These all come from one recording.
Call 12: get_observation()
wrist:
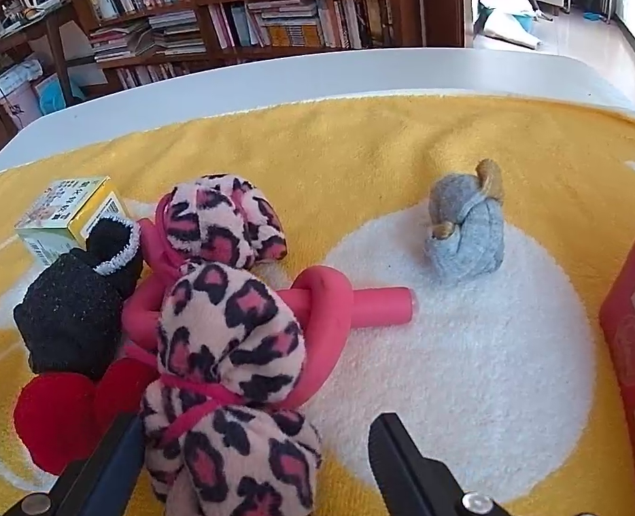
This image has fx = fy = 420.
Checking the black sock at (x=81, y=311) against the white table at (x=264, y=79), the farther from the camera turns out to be the white table.
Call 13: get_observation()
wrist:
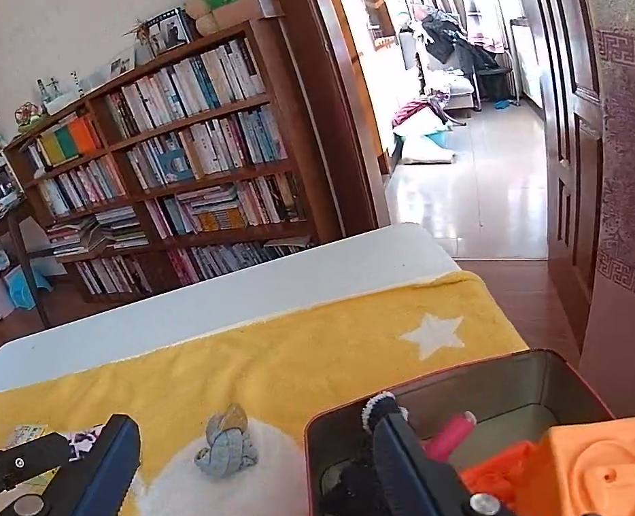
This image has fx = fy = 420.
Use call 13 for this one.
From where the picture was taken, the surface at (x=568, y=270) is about 123.5 cm away.
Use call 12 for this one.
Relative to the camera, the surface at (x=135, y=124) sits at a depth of 38.4 cm.
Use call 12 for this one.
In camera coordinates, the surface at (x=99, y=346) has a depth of 15.1 cm.
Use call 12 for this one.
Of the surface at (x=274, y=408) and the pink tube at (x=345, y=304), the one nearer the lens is the surface at (x=274, y=408).
